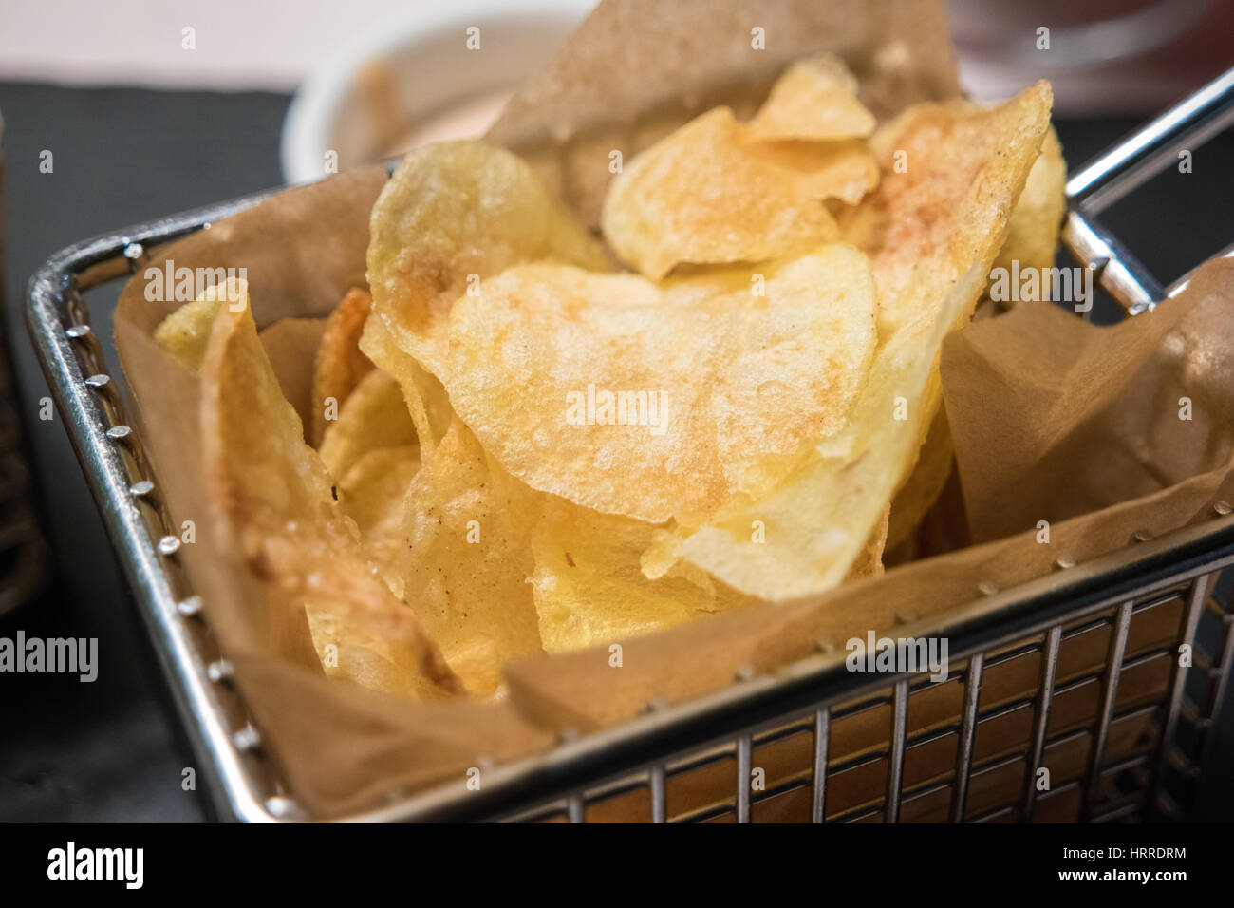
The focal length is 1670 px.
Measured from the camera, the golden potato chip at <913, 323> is 17.1 cm away.
